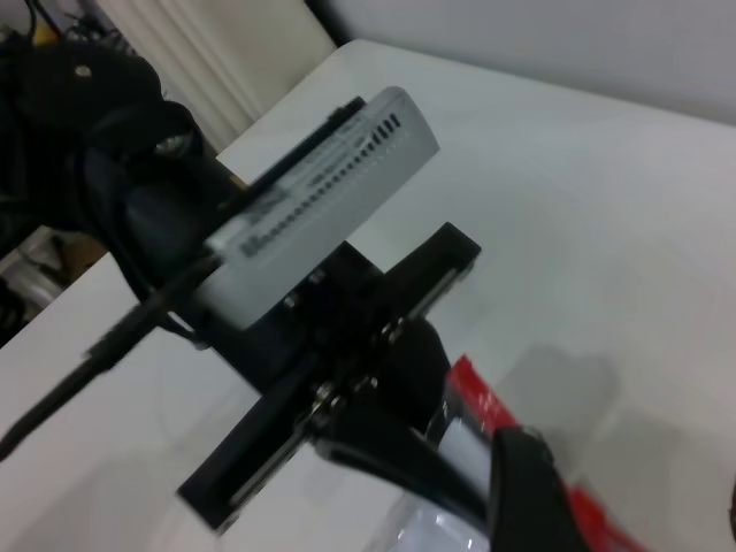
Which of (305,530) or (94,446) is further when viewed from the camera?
(94,446)

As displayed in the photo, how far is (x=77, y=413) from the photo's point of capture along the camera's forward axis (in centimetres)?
56.0

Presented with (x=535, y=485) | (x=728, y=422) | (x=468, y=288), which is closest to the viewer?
(x=535, y=485)

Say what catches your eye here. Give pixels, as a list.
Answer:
- zipper (483, 397)

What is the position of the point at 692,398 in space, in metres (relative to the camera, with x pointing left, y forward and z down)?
(-0.142, 0.303, 0.050)

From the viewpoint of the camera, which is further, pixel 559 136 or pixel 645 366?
pixel 559 136

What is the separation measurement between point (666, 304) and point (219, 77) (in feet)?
1.928

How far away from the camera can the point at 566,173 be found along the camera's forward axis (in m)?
0.435

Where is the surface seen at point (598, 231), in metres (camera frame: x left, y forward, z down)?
(-0.131, 0.390, -0.028)

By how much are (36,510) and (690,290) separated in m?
0.455

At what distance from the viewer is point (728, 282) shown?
32.9cm

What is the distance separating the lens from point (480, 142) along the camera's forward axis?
0.504 m

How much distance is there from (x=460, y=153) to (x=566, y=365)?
213mm

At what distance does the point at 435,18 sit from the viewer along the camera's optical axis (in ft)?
2.057

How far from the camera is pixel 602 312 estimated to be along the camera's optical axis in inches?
13.99

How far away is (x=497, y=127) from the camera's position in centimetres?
50.6

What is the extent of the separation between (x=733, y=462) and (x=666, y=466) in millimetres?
25

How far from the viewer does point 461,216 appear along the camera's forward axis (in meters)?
0.460
